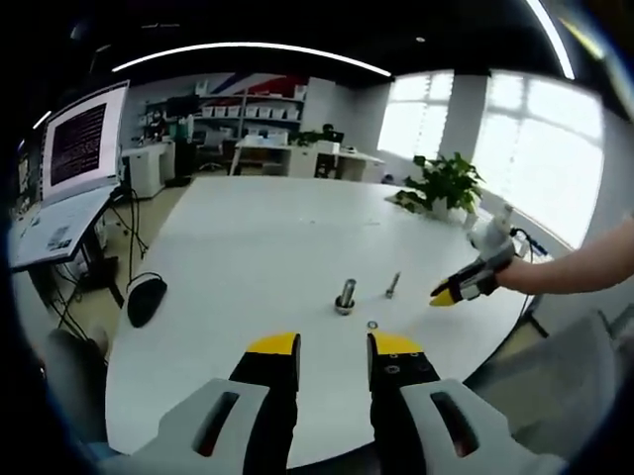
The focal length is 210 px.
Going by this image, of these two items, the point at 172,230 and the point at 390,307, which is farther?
the point at 172,230

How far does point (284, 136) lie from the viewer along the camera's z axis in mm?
3020

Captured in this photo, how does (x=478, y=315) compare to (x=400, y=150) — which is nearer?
(x=478, y=315)

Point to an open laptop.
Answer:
[73,168]

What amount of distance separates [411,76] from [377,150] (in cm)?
190.3

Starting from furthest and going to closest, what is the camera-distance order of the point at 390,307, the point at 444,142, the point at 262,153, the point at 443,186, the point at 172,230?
1. the point at 262,153
2. the point at 444,142
3. the point at 443,186
4. the point at 172,230
5. the point at 390,307

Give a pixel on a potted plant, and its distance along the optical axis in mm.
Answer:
[441, 185], 865 mm

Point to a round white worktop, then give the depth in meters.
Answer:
(267, 247), 0.500 meters

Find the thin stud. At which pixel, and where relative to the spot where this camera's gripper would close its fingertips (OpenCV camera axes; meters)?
(392, 285), offset (0.128, 0.038, 0.281)

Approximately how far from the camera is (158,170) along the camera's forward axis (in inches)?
95.81

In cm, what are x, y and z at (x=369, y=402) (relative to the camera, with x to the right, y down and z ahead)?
(5.1, 21.6, 21.8)

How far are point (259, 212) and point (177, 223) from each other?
280 millimetres

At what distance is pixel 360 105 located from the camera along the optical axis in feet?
15.540

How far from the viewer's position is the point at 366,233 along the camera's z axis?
67.3 cm

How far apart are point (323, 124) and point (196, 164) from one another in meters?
3.400

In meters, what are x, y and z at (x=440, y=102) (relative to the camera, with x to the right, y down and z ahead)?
(1.810, -2.301, 2.543)

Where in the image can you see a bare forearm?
(576, 270)

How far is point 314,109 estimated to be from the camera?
4748 millimetres

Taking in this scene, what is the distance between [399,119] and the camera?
353.0 centimetres

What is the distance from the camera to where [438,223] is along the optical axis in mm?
937

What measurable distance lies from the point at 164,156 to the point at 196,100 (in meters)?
1.154

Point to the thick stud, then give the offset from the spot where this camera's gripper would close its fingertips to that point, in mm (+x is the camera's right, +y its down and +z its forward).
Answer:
(345, 296), offset (27, 43, 225)

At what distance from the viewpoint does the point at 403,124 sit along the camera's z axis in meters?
3.460
